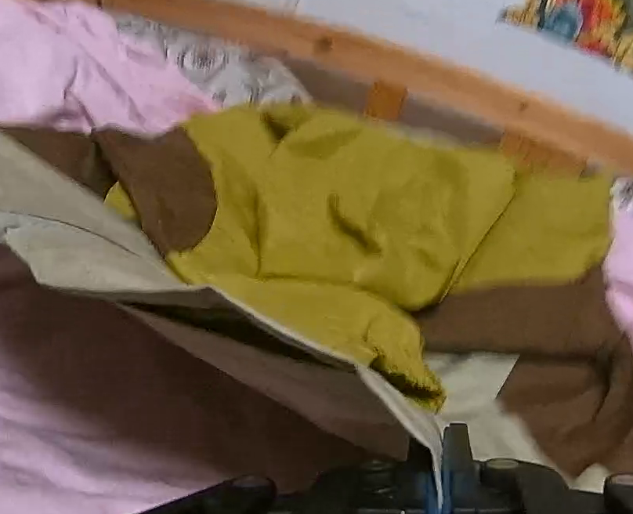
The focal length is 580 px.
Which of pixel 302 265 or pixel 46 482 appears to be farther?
pixel 302 265

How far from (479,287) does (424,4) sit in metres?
0.473

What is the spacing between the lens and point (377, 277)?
1.397 ft

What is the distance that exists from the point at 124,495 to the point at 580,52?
751 mm

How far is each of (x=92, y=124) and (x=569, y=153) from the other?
0.566m

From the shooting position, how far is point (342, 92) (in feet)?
2.518

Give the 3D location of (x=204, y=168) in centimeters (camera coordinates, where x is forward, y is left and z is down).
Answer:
(52.8, 10.4, -8.2)

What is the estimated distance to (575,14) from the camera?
2.259 ft

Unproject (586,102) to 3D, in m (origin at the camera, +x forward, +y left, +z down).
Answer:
(0.720, -0.361, -0.221)

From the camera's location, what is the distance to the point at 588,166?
2.238ft

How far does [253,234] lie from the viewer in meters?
0.478

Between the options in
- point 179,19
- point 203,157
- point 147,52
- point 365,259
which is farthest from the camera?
point 179,19

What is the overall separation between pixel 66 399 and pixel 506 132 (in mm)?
614

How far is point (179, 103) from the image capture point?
0.662 metres

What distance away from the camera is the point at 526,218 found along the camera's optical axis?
20.58 inches

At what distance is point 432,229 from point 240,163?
0.641ft

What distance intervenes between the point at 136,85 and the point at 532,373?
0.517 metres

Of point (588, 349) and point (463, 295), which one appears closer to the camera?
point (588, 349)

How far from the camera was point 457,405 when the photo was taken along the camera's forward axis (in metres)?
0.363

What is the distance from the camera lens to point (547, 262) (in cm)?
48.3

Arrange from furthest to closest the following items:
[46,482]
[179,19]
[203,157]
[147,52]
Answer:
1. [179,19]
2. [147,52]
3. [203,157]
4. [46,482]

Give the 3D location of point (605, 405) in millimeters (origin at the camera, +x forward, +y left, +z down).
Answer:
(347, -192, 100)

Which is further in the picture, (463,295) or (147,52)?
(147,52)
